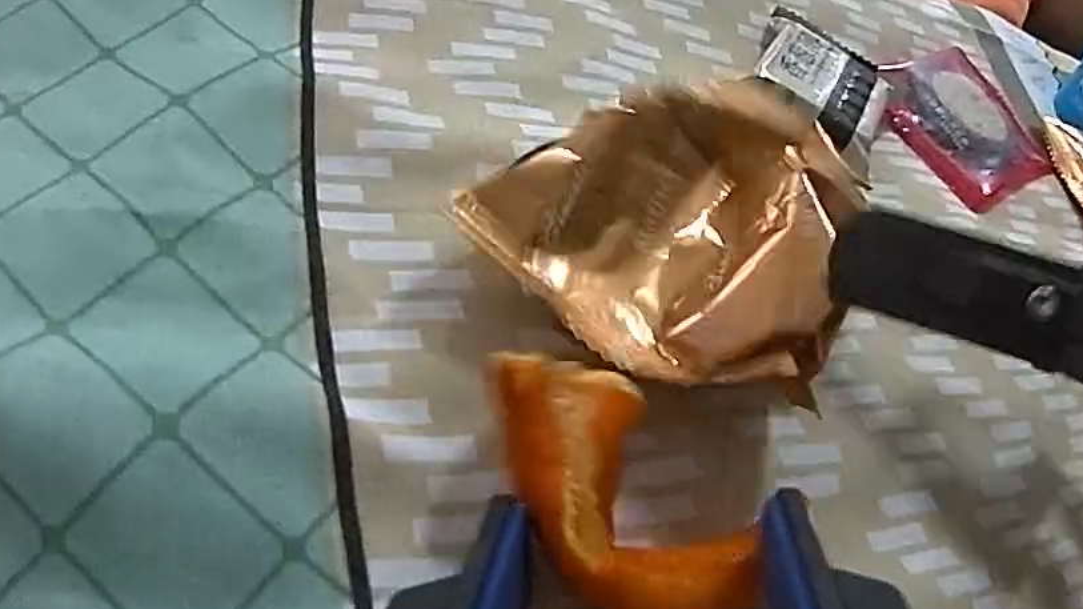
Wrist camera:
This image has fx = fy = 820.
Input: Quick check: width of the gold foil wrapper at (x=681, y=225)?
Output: 0.064 meters
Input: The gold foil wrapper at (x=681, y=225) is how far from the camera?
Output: 0.158 meters
